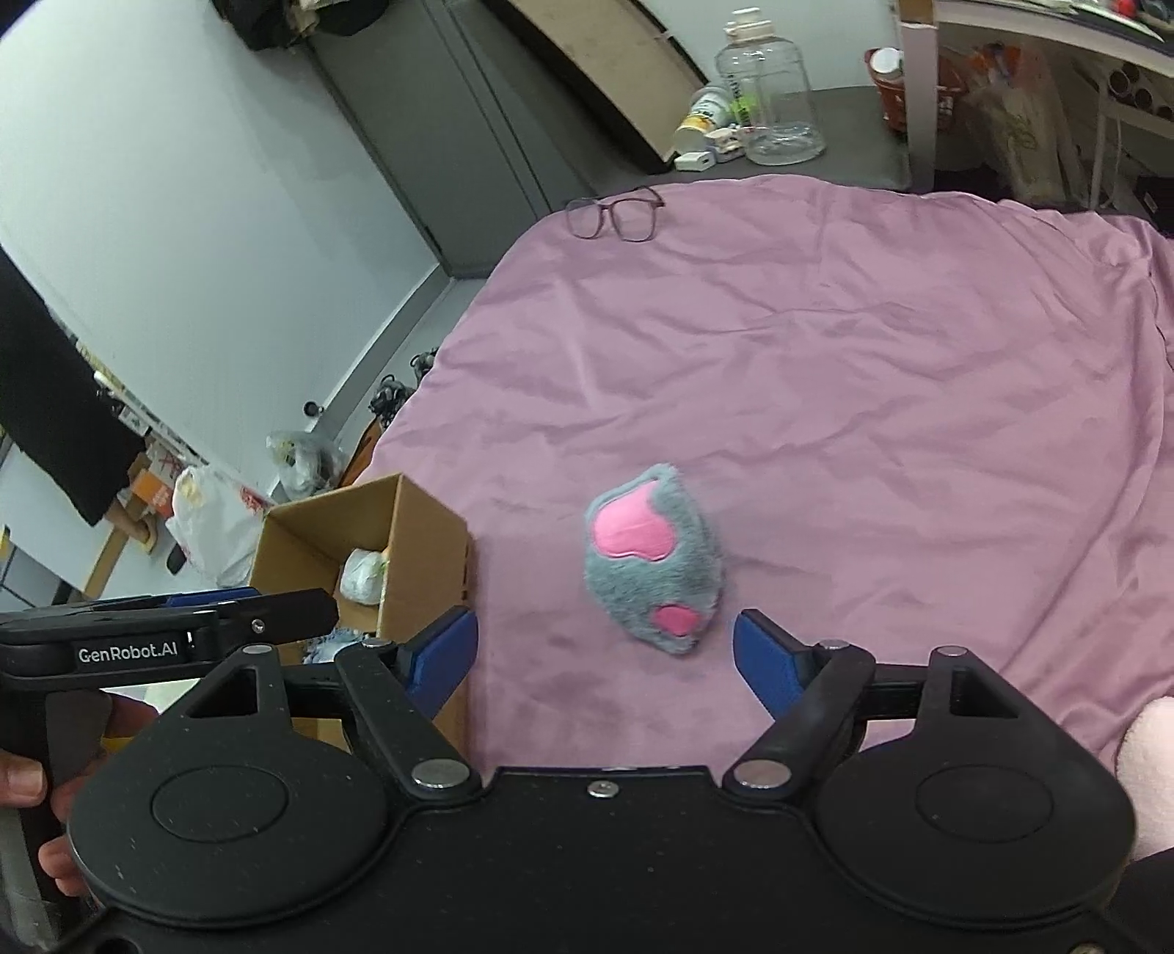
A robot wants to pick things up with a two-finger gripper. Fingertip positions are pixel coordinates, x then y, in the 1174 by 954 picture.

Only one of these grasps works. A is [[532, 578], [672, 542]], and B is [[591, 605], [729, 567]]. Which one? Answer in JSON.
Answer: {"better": "B", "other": "finger_hits_object"}

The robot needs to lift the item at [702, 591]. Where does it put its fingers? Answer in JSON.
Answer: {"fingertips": [[582, 585], [731, 540]]}

